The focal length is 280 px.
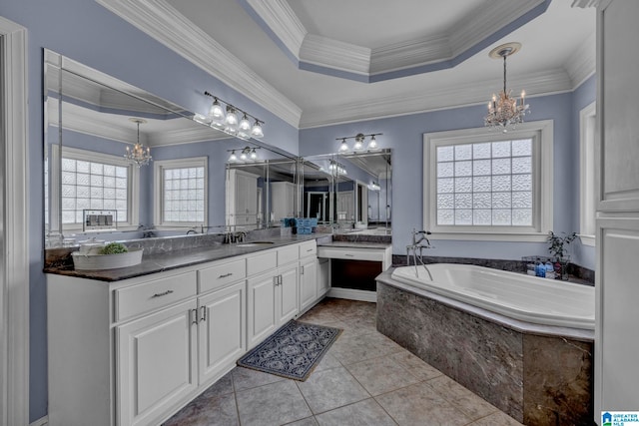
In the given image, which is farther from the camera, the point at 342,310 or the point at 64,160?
the point at 342,310

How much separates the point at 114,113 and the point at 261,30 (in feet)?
4.20

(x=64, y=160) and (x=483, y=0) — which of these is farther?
(x=483, y=0)

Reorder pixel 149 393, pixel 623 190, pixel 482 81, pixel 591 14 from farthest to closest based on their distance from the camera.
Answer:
pixel 482 81 > pixel 591 14 > pixel 149 393 > pixel 623 190

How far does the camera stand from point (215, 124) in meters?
2.59

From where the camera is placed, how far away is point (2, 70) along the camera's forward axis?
4.32 feet

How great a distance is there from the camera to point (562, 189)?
294 centimetres

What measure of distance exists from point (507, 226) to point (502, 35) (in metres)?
1.94

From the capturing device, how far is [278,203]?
12.2ft

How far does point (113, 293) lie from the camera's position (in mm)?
1281

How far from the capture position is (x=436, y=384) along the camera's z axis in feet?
6.31

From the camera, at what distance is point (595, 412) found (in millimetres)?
1348

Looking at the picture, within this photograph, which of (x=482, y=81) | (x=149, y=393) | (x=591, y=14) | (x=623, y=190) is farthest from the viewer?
(x=482, y=81)

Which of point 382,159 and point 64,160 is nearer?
point 64,160

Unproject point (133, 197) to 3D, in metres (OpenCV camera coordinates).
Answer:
(-1.29, -0.11, 1.94)

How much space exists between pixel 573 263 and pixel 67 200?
13.8 feet

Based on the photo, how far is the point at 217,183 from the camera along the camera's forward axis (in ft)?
8.60

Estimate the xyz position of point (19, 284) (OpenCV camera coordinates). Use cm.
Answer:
(-146, 35, 136)

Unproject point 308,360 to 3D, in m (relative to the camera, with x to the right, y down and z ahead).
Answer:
(-0.09, 1.16, 2.21)

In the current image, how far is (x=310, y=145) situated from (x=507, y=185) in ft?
8.46

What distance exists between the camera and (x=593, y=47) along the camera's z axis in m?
2.40

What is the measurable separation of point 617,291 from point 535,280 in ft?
5.14

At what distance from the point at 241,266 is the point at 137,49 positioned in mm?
1676
